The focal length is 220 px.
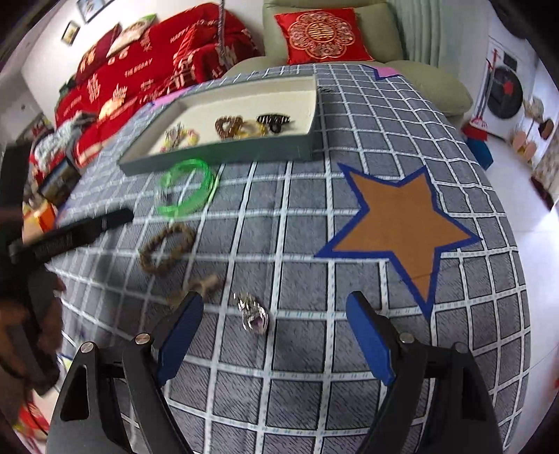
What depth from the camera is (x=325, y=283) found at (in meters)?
0.147

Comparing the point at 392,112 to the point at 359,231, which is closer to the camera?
the point at 359,231

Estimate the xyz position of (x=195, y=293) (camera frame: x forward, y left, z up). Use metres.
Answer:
(0.108, 0.042, -0.030)

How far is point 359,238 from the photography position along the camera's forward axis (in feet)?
0.522

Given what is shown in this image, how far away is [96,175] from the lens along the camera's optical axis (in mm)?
332

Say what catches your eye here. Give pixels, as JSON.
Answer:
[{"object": "small silver ring", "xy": [253, 314]}]

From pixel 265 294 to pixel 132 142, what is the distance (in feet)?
1.080

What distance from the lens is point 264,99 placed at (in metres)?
0.311

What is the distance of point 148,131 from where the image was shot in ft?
0.994

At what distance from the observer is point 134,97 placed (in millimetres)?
1042

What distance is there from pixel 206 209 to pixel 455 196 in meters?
0.259

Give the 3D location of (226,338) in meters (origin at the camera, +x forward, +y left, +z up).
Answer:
(0.140, 0.033, -0.071)

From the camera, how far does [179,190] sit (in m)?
0.228

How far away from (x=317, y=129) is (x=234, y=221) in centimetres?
15.7

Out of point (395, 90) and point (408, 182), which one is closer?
point (408, 182)

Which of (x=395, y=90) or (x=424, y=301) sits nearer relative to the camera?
(x=424, y=301)

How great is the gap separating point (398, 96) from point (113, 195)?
51.5 cm

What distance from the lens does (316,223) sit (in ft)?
0.567
